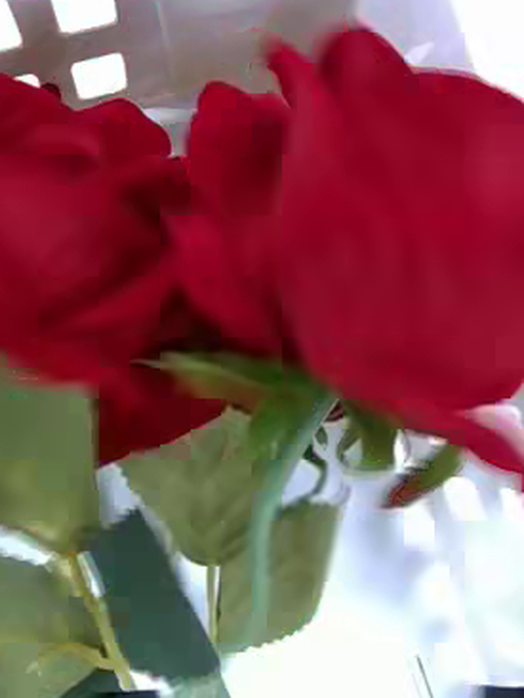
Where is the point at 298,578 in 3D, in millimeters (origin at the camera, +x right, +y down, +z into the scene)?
(10, 62, 203)

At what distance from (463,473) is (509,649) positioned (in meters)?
0.063

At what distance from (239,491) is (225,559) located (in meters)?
0.020

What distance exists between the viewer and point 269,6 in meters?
0.204

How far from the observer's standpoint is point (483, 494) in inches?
8.82

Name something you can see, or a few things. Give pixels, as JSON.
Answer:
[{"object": "red flowers", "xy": [408, 245]}]

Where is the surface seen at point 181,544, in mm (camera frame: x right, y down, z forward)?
(-21, 51, 198)

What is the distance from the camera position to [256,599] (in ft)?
0.654

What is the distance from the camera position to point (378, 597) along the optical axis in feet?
0.835

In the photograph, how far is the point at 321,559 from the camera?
0.204m

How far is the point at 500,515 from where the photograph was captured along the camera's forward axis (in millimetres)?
218

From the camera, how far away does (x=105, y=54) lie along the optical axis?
0.679 ft

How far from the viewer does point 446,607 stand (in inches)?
10.13
